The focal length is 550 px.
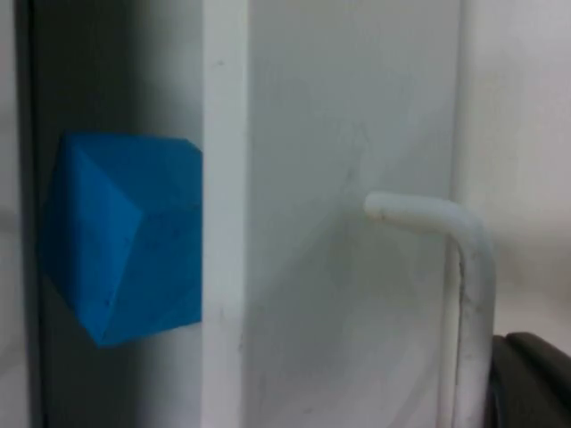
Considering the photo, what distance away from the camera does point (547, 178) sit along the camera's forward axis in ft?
0.508

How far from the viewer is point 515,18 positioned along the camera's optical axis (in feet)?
0.522

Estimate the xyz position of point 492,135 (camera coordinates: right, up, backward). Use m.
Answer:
(0.061, 0.027, -0.165)

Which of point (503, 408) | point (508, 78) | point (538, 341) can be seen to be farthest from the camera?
point (508, 78)

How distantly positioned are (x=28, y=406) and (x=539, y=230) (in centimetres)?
15.1

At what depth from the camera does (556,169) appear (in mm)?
153

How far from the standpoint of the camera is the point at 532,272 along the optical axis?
15.9 cm

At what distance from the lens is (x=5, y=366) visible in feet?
0.482

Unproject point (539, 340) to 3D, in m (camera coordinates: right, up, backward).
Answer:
(0.052, -0.024, -0.114)

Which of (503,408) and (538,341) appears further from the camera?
(538,341)

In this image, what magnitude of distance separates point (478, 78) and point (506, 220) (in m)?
0.044

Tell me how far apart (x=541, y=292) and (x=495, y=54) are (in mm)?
71

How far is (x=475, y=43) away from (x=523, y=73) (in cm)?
1.9

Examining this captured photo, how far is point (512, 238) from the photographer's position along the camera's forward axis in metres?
0.162

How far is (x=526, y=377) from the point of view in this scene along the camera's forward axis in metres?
0.096

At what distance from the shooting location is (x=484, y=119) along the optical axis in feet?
0.548

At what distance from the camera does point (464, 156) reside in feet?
0.564

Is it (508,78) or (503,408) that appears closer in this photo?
(503,408)

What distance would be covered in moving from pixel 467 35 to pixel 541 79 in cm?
2.8

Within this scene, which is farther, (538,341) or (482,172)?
(482,172)

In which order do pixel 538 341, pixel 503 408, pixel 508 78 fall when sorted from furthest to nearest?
pixel 508 78 > pixel 538 341 > pixel 503 408

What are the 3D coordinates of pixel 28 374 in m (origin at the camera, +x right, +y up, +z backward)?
(-0.072, -0.042, -0.153)
